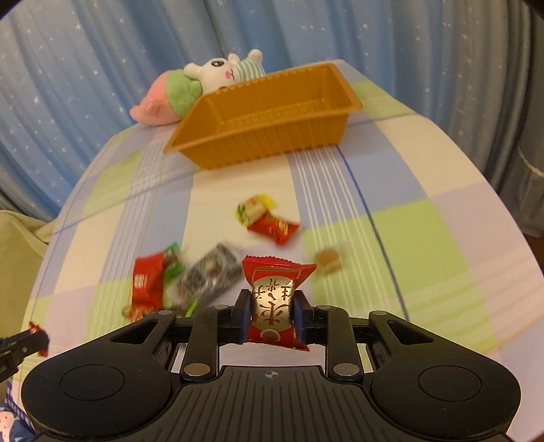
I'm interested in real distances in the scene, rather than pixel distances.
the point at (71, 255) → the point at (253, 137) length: 39.8 centimetres.
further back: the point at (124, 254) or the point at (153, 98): The point at (153, 98).
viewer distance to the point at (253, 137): 31.6 centimetres.
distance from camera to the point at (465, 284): 17.7 centimetres.
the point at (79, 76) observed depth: 55.2 centimetres.
